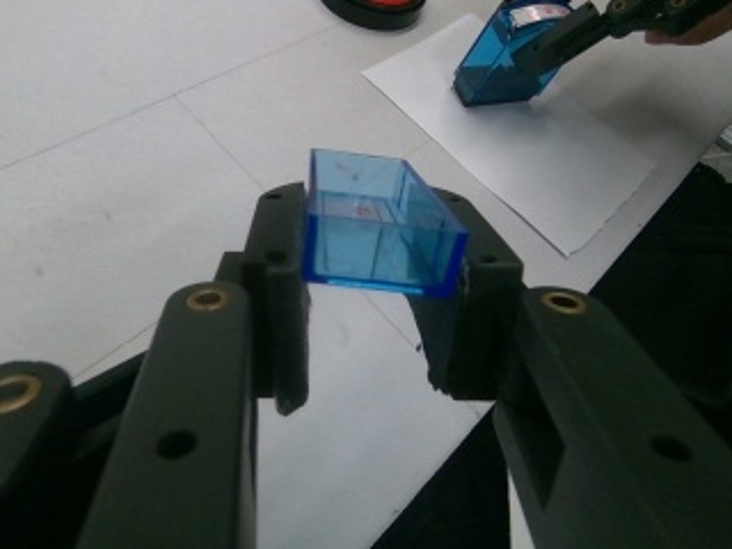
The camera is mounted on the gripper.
excess range of the paper seen at (527, 126) relative to the point at (60, 161): 3.6 inches
depth at the point at (24, 136): 7.8 inches
the point at (200, 138) depth estimate: 8.8 inches
Distance (the point at (291, 94), the paper seen at (527, 126)): 5.3 inches
